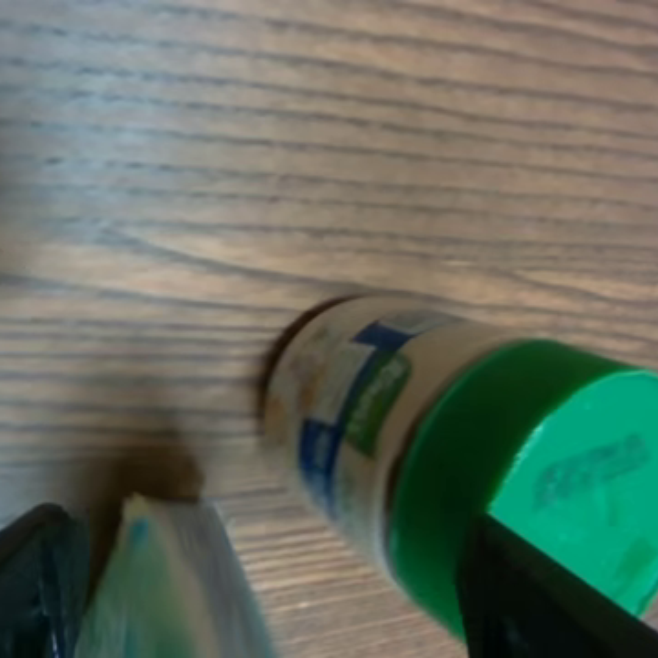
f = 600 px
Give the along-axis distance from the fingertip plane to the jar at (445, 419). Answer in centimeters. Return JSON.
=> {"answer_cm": 2.3}
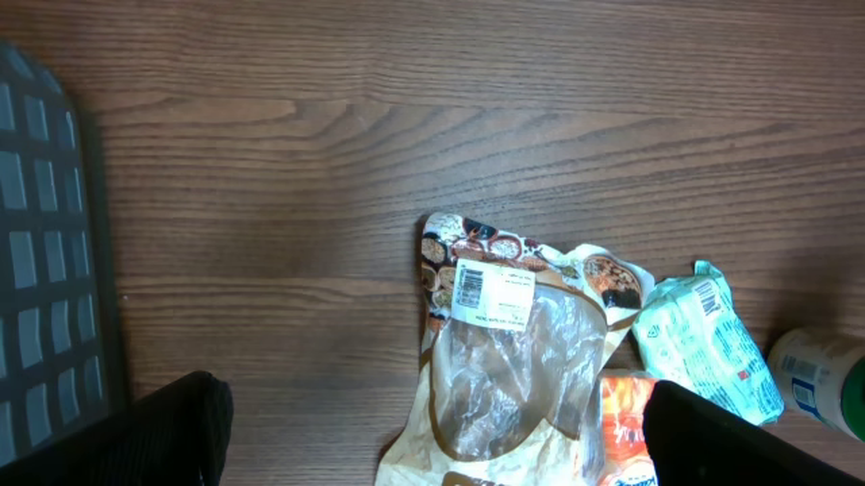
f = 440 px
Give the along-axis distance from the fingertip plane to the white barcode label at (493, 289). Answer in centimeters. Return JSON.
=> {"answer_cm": 16.0}
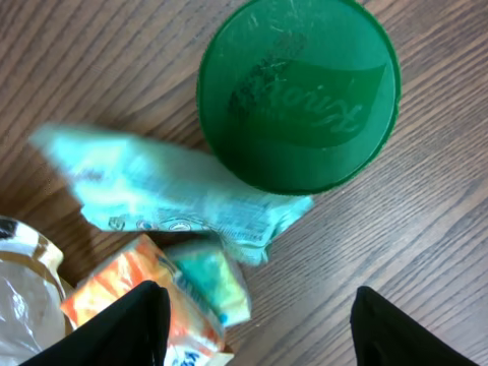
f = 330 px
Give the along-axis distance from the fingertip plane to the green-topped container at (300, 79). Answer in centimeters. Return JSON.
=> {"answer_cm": 3.7}
